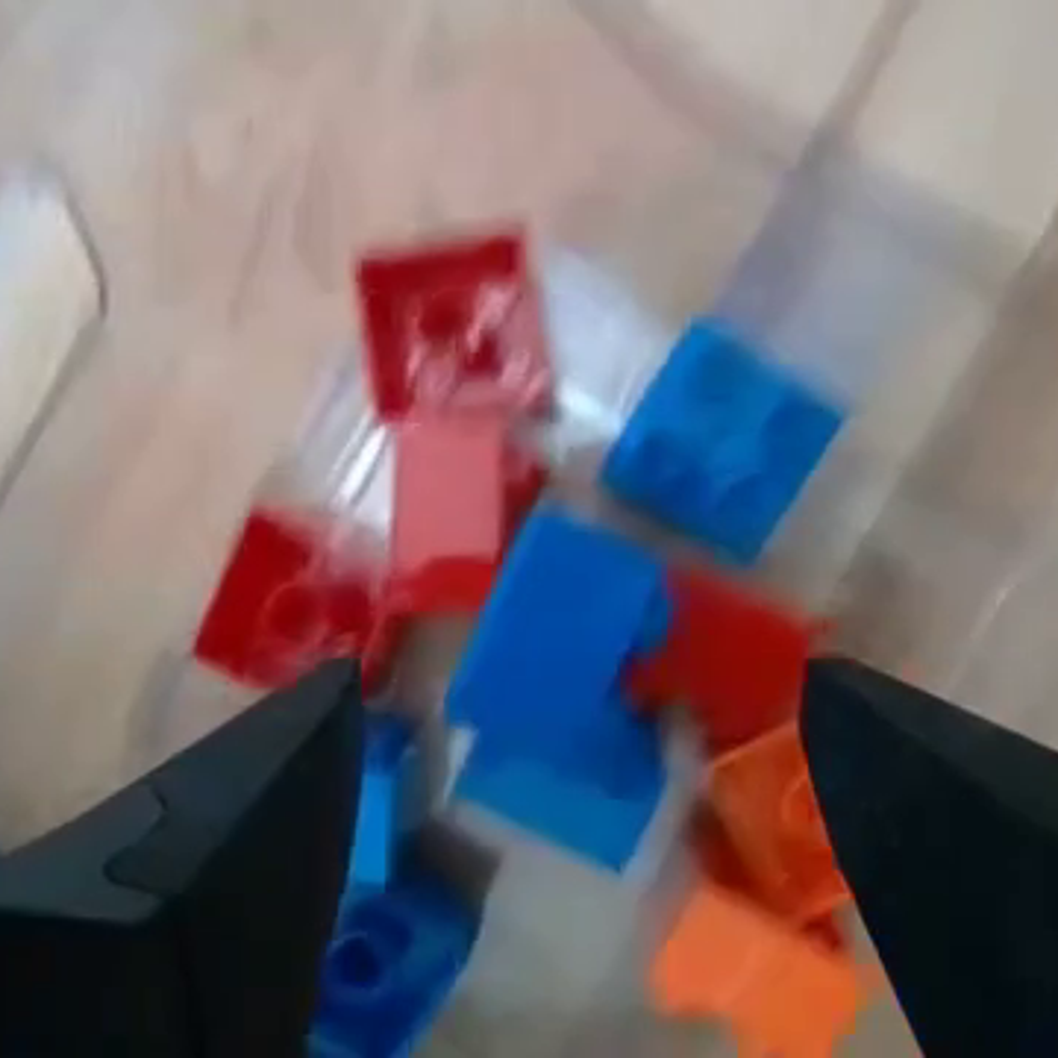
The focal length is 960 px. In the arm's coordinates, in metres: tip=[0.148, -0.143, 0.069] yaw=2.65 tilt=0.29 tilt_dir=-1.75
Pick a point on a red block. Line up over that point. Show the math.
Red block: at (451, 295)
Spot straight below the gripper: (576, 643)
Gap right in the picture ≈ -0.023 m
Gap up in the picture ≈ 0.057 m
Picture right, in the arm's axes = (cos(yaw), sin(yaw)) = (cos(2.65), sin(2.65)) = (-0.882, 0.472)
Picture up, in the arm's axes = (-sin(yaw), cos(yaw)) = (-0.472, -0.882)
Move = gap right × picture right + gap up × picture up = -0.023 × (-0.882, 0.472) + 0.057 × (-0.472, -0.882) = (-0.007, -0.061) m
Goal = tip + move = (0.148, -0.143) + (-0.007, -0.061) = (0.141, -0.204) m
Length of the move = √((-0.007)² + (-0.061)²) = 0.061 m
Lined up before the move (within 0.02 m)? 0.061 ≥ 0.02, so no
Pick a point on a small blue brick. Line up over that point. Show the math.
Small blue brick: at (730, 430)
Spot straight below the gripper: (576, 643)
Gap right in the picture ≈ 0.026 m
Gap up in the picture ≈ 0.033 m
Picture right, in the arm's axes = (cos(yaw), sin(yaw)) = (cos(2.65), sin(2.65)) = (-0.882, 0.472)
Picture up, in the arm's axes = (-sin(yaw), cos(yaw)) = (-0.472, -0.882)
Move = gap right × picture right + gap up × picture up = 0.026 × (-0.882, 0.472) + 0.033 × (-0.472, -0.882) = (-0.039, -0.017) m
Goal = tip + move = (0.148, -0.143) + (-0.039, -0.017) = (0.109, -0.160) m
Length of the move = √((-0.039)² + (-0.017)²) = 0.043 m
Lined up before the move (within 0.02 m)? 0.043 ≥ 0.02, so no
